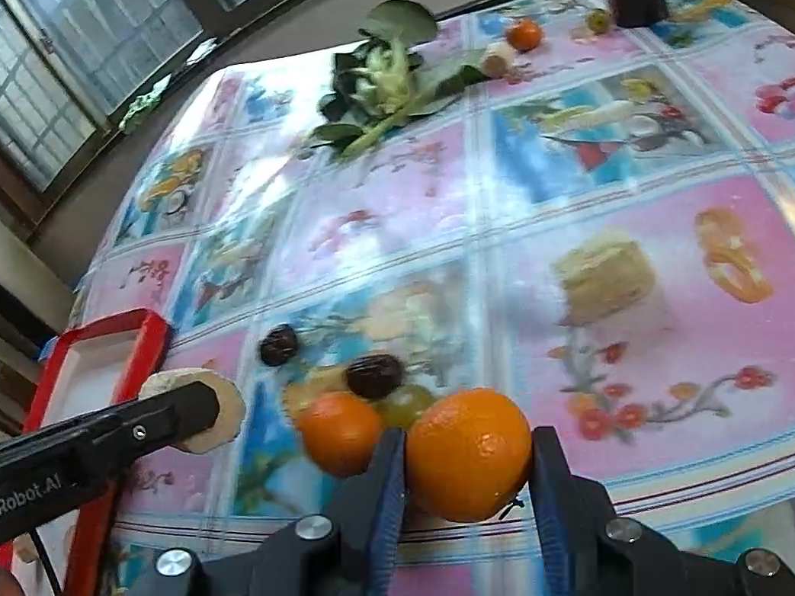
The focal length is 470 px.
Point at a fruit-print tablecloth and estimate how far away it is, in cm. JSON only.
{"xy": [738, 318], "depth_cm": 15.5}
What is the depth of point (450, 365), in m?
0.20
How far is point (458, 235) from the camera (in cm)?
24.8
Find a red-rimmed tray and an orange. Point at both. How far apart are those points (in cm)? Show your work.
Red-rimmed tray: at (145, 348), depth ≈ 28.5 cm
Orange: at (471, 453), depth ≈ 10.5 cm
Offset across the image ≈ 23.4 cm
Depth offset = 28.5 - 10.5 = 18.0 cm
Total distance = √(offset across the image² + depth offset²) = √(23.4² + 18.0²) = 29.5 cm
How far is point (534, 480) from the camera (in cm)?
10.7
